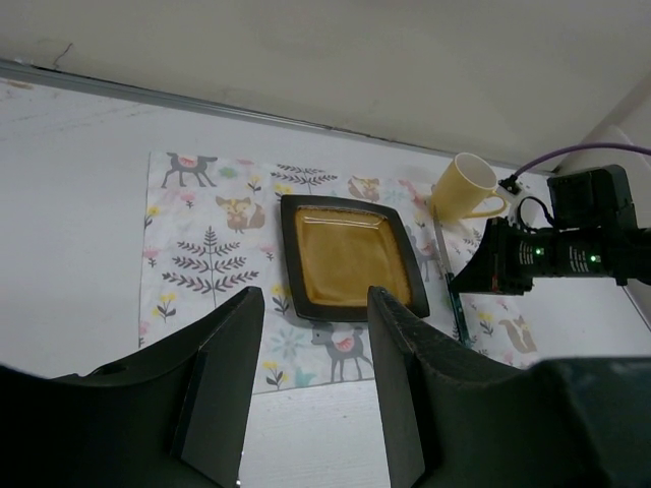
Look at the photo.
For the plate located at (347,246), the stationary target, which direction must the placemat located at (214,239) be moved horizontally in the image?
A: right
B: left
A
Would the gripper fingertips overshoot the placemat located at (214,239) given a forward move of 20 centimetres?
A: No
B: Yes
A
